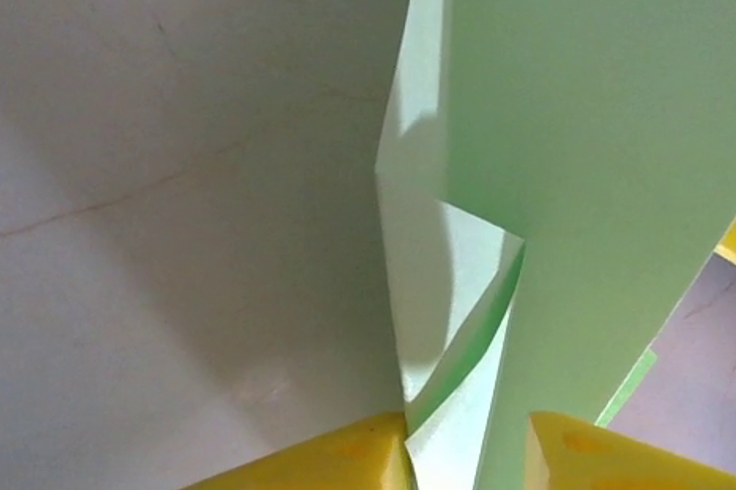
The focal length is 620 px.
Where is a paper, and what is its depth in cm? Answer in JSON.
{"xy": [635, 8], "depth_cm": 9.2}
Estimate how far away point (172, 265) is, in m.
0.09
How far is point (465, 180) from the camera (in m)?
0.11
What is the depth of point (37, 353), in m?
0.08
